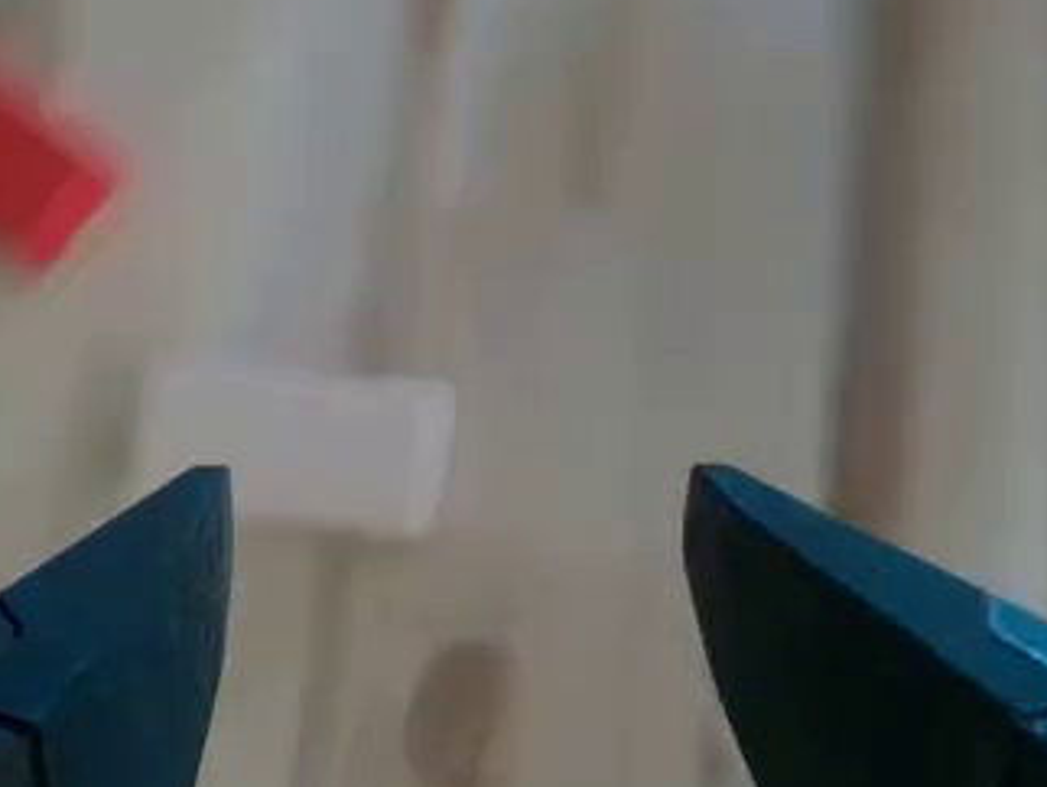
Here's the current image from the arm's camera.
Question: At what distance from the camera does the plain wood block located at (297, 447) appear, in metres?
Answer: 0.210 metres or so.

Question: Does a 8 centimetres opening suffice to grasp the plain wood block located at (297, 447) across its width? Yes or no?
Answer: Yes.

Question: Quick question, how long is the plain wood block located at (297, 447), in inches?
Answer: 2.5 inches end to end.

